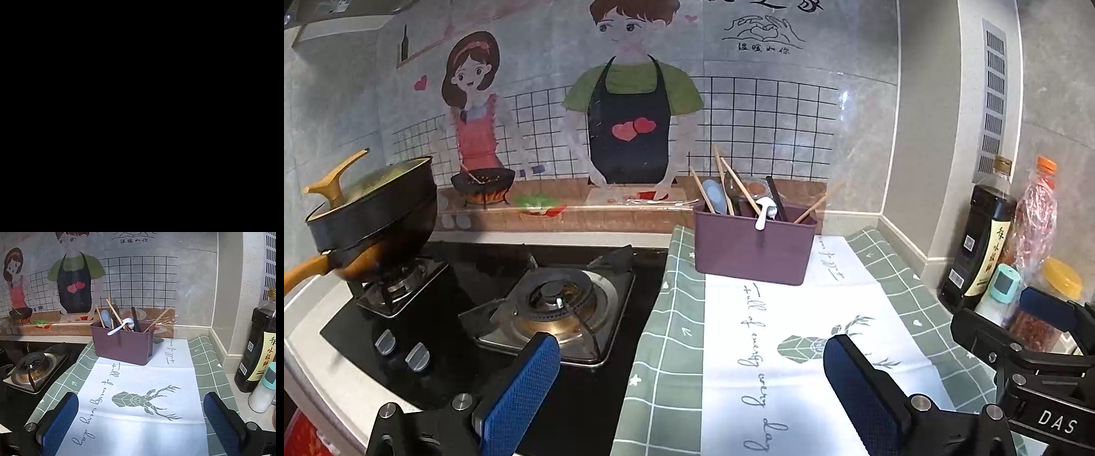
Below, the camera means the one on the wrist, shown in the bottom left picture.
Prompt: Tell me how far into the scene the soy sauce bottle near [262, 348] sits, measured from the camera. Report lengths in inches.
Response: 10.5

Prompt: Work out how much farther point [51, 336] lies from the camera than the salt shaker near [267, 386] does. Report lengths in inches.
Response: 17.2

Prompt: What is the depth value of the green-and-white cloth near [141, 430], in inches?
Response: 10.6

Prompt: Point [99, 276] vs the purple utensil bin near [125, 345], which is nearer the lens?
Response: purple utensil bin near [125, 345]

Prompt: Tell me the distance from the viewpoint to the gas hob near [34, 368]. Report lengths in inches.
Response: 15.6

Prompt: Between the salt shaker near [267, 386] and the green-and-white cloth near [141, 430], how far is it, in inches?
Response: 10.9

